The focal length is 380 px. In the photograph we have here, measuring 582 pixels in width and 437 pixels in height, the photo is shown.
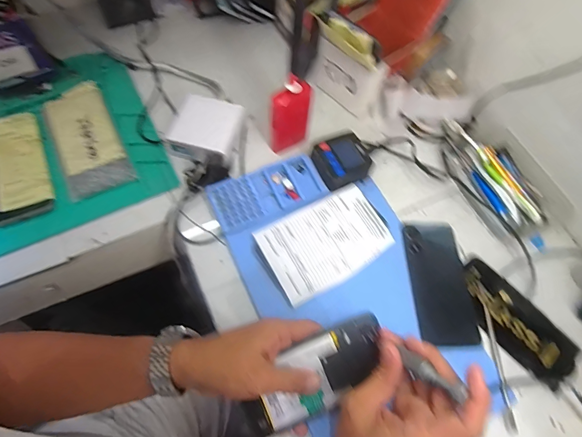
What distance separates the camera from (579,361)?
0.45 m

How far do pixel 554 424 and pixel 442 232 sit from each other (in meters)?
0.24

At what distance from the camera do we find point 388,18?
1.829 ft

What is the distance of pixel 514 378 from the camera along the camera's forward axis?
42.3cm

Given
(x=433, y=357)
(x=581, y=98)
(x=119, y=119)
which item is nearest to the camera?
(x=433, y=357)

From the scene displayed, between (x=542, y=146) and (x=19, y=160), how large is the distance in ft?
2.34

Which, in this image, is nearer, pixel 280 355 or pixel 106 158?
pixel 280 355

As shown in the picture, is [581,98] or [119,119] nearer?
[581,98]

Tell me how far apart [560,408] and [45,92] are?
0.80 meters

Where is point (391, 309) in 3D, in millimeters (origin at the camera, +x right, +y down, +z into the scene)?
(121, 110, 458)

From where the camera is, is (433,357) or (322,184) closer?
(433,357)

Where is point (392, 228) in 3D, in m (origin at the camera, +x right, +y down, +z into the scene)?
(0.132, 0.013, 0.498)

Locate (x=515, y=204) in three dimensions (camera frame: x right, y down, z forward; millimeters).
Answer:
(298, -18, 512)

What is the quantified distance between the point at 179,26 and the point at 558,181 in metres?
0.66

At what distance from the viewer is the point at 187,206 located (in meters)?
0.50

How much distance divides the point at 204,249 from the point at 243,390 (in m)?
0.19

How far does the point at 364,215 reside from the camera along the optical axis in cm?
49.8

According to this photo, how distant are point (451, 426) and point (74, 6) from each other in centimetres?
86.9

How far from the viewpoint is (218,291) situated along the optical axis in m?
0.46

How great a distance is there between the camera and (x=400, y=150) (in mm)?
550

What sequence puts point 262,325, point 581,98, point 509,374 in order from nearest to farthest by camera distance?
1. point 262,325
2. point 509,374
3. point 581,98

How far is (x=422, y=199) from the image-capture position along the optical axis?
1.763 feet

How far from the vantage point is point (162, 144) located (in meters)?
0.54
